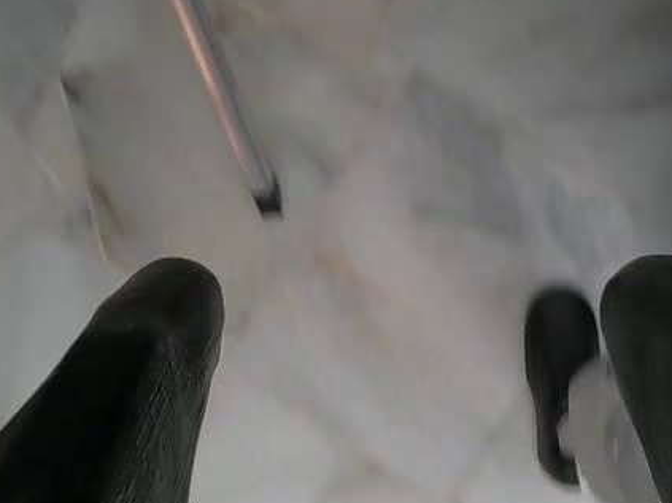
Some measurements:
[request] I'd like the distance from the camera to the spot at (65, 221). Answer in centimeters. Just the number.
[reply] 67.8
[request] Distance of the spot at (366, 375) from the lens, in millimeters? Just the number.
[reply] 633
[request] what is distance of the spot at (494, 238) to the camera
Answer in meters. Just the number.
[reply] 0.615
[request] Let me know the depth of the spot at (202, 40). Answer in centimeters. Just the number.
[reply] 46.2
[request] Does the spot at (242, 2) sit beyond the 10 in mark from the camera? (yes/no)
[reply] yes
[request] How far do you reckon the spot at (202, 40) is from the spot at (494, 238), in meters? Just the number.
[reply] 0.324
